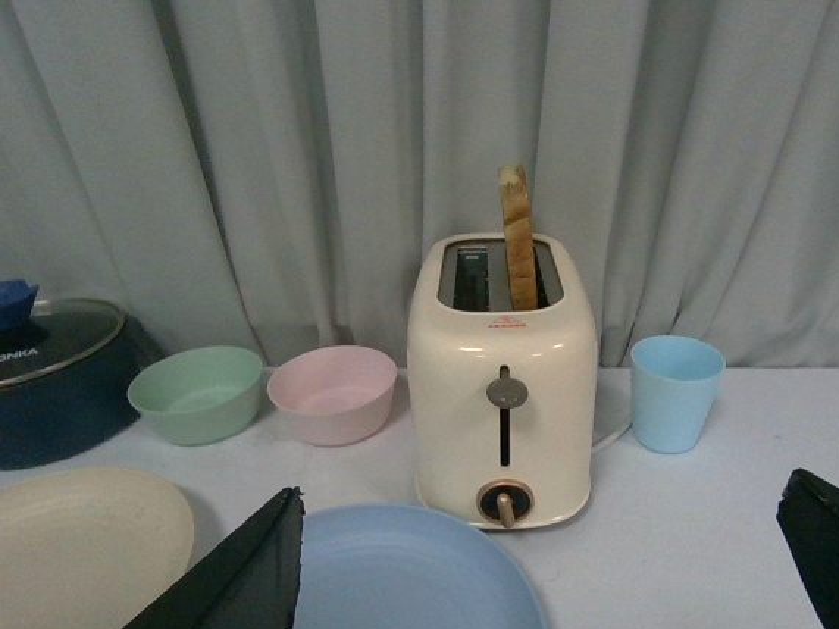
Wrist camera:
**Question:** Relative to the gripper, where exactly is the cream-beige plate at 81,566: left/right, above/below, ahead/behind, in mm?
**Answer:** left 284 millimetres / down 261 millimetres / forward 204 millimetres

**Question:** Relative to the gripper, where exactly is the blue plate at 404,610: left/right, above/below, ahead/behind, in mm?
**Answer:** left 51 millimetres / down 258 millimetres / forward 168 millimetres

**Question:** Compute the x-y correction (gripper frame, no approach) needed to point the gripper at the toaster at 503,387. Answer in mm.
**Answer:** right 10 millimetres / down 119 millimetres

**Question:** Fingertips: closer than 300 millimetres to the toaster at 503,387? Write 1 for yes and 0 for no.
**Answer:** 1

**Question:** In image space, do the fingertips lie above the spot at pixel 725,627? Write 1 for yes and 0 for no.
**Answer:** 1

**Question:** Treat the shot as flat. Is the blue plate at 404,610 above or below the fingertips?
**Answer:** below

